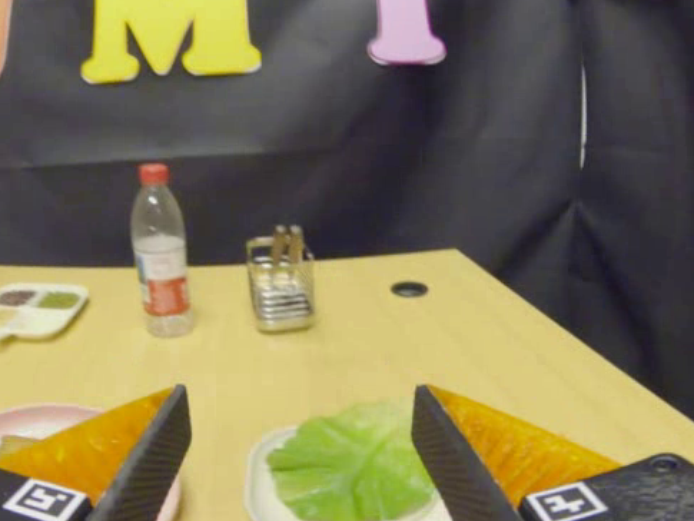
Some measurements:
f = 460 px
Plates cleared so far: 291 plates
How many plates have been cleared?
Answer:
So far, 291 plates have been cleared.
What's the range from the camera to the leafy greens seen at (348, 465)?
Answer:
It's roughly 325 mm from the lens.
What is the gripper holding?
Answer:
Nothing, it's empty.
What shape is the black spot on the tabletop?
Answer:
The black spot on the tabletop is oval.
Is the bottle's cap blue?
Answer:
No, it's red.
